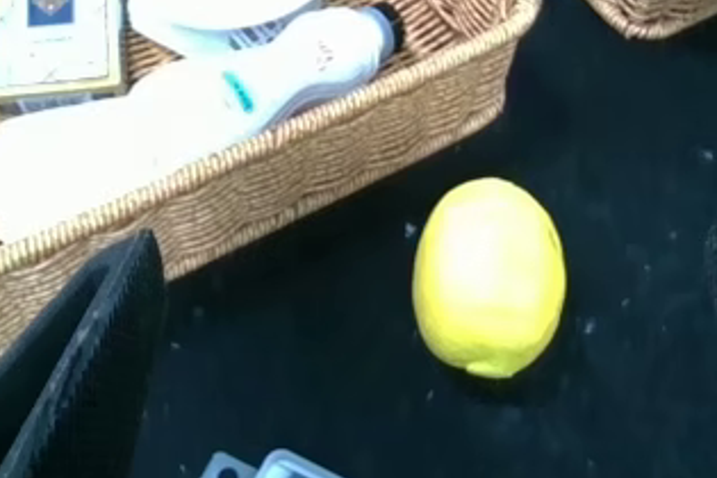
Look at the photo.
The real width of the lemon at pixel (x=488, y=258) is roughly 5.8 cm.
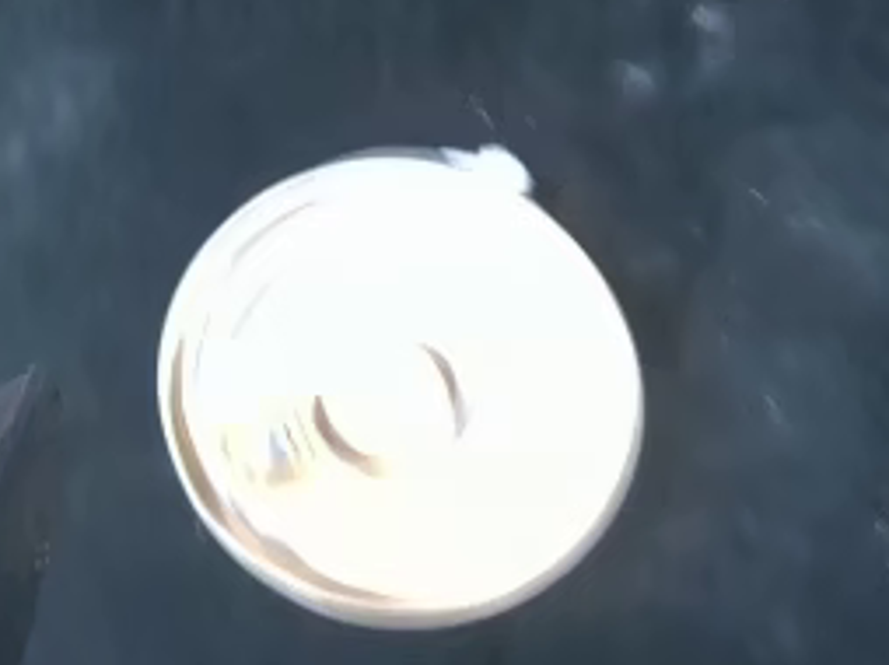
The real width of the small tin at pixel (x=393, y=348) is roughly 6.6 cm.
